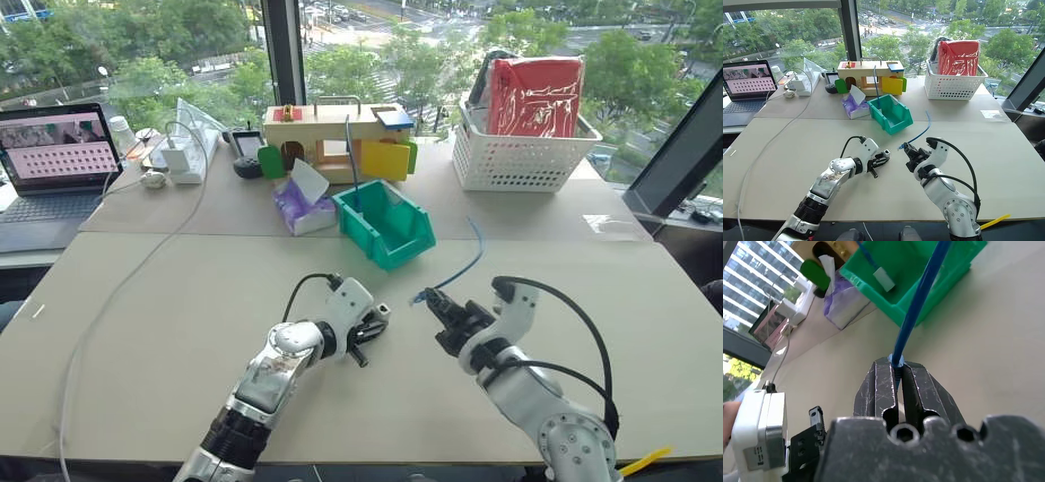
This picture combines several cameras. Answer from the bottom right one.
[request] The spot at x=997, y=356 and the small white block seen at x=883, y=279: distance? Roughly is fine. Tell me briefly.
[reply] Just about 203 mm.
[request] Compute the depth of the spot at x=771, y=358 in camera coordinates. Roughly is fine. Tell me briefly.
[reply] About 659 mm from the camera.
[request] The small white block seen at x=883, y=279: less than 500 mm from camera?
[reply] Yes.
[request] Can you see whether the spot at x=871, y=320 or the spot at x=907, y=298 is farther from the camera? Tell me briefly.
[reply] The spot at x=871, y=320, it's more distant.
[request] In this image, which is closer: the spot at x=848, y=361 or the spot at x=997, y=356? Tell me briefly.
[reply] The spot at x=997, y=356 is closer to the camera.
